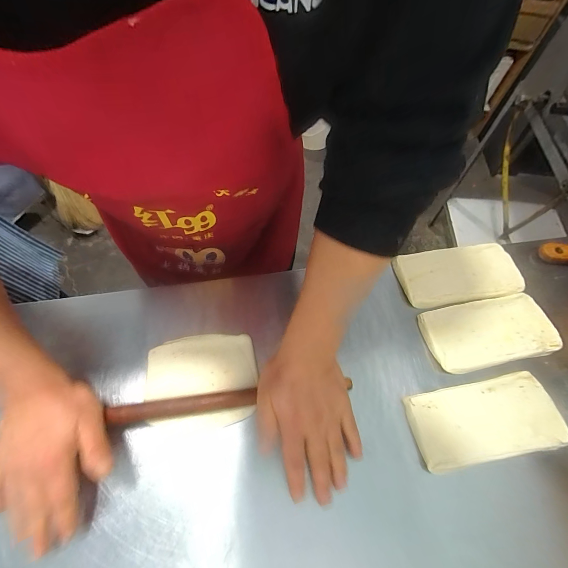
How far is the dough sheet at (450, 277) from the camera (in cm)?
44.6
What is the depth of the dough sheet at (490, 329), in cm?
41.0
